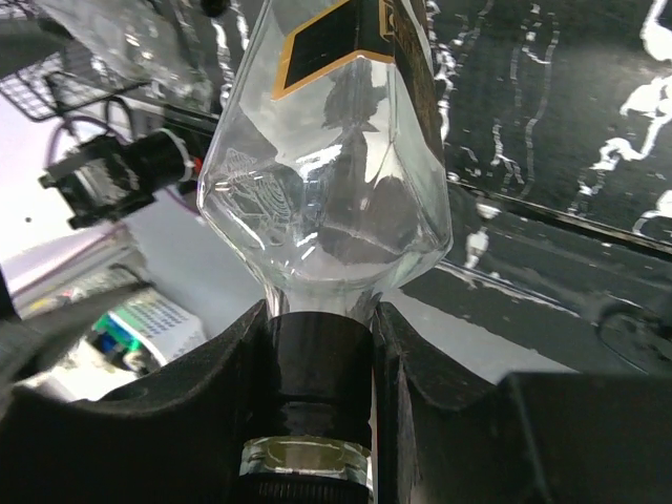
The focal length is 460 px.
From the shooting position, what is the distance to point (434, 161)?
126 mm

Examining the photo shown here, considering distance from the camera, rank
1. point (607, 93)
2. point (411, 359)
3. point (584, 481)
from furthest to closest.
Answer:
1. point (607, 93)
2. point (411, 359)
3. point (584, 481)

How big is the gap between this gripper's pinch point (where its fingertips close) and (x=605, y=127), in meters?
0.207

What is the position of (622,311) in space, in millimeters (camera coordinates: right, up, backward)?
(194, -40, -302)

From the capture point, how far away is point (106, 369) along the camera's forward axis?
0.829m

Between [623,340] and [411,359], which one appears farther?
[623,340]

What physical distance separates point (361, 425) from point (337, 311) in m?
0.027

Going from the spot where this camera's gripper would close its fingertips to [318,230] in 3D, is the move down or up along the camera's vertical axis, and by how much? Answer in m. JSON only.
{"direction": "up", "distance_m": 0.025}

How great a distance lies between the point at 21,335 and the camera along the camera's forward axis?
15.6cm

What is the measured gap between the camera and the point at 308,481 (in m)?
0.089

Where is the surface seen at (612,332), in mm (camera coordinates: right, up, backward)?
(195, -57, -314)

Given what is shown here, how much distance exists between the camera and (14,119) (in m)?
0.676

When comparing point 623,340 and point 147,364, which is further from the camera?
point 147,364

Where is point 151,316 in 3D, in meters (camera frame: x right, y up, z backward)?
(-0.325, -0.114, -0.808)

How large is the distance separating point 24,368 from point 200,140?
0.395m

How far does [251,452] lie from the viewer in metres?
0.095

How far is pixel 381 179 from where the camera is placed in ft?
0.375

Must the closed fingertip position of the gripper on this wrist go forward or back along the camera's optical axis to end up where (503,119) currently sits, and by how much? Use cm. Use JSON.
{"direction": "forward", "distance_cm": 13.8}

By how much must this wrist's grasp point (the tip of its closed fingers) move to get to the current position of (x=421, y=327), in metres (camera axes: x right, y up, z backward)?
(0.088, -0.054, -0.294)

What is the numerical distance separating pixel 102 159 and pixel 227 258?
21.8 centimetres

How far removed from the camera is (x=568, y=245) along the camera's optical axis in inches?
11.95

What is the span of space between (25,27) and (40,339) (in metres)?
0.107

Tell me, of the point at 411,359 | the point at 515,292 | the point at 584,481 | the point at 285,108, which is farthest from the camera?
the point at 515,292

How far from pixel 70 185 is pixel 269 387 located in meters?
0.435

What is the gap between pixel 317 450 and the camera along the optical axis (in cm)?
9.2

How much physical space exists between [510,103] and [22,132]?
717mm

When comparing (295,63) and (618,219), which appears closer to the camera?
(295,63)
